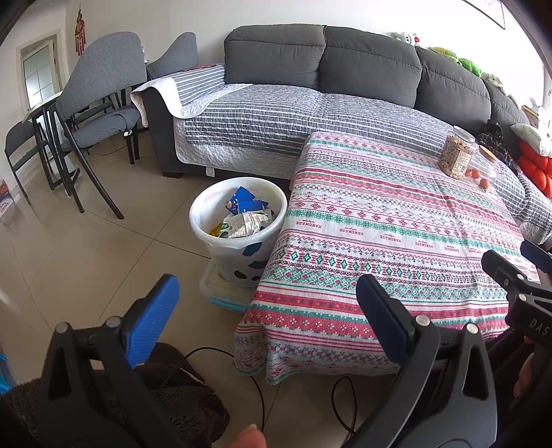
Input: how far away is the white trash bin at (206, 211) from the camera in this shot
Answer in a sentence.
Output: The distance between the lens and the white trash bin at (206, 211) is 17.4 inches.
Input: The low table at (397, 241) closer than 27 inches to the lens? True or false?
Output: true
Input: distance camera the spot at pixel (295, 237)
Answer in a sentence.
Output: The camera is separated from the spot at pixel (295, 237) by 12.3 inches.
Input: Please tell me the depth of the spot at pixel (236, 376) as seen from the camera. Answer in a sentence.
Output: From the viewpoint of this photo, the spot at pixel (236, 376) is 16.3 inches away.
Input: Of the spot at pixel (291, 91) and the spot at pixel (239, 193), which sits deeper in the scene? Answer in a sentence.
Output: In terms of distance to the camera, between the spot at pixel (291, 91) and the spot at pixel (239, 193) the larger belongs to the spot at pixel (291, 91).
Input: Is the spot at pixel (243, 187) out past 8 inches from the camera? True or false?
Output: true
